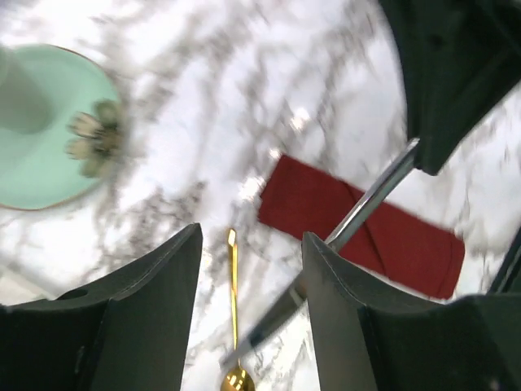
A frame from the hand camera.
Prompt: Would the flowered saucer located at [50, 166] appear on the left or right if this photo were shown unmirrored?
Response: Left.

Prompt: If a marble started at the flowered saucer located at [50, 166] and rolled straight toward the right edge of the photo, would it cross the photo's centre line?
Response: Yes.

